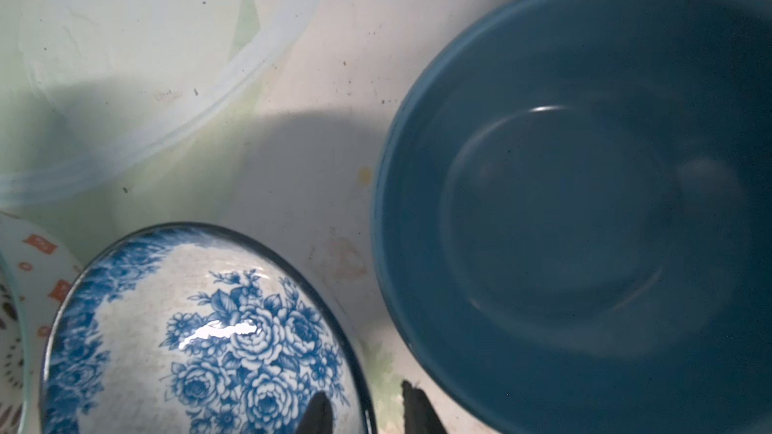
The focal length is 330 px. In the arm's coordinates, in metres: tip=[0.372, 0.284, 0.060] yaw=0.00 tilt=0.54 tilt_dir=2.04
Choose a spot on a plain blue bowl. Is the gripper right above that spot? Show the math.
Plain blue bowl: at (598, 224)
Where the gripper would land: (359, 400)
Offset right in the picture ≈ 0.076 m
Offset up in the picture ≈ 0.048 m
Picture right, in the arm's axes = (cos(yaw), sin(yaw)) = (cos(0.00), sin(0.00)) = (1.000, 0.000)
Picture up, in the arm's axes = (-sin(yaw), cos(yaw)) = (0.000, 1.000)
Move = offset right × picture right + offset up × picture up = 0.076 × (1.000, 0.000) + 0.048 × (0.000, 1.000) = (0.076, 0.048) m
Target = tip + move = (0.372, 0.284) + (0.076, 0.048) = (0.448, 0.332) m
Distance to move = √(0.076² + 0.048²) = 0.090 m
Lined up (within 0.02 m)? 0.090 ≥ 0.02, so no
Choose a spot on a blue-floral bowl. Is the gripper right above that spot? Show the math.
Blue-floral bowl: at (197, 342)
Where the gripper would land: (359, 400)
Offset right in the picture ≈ -0.067 m
Offset up in the picture ≈ 0.005 m
Picture right, in the arm's axes = (cos(yaw), sin(yaw)) = (cos(0.00), sin(0.00)) = (1.000, 0.000)
Picture up, in the arm's axes = (-sin(yaw), cos(yaw)) = (0.000, 1.000)
Move = offset right × picture right + offset up × picture up = -0.067 × (1.000, 0.000) + 0.005 × (0.000, 1.000) = (-0.067, 0.005) m
Target = tip + move = (0.372, 0.284) + (-0.067, 0.005) = (0.305, 0.289) m
Distance to move = √((-0.067)² + 0.005²) = 0.067 m
Lined up (within 0.02 m)? 0.067 ≥ 0.02, so no
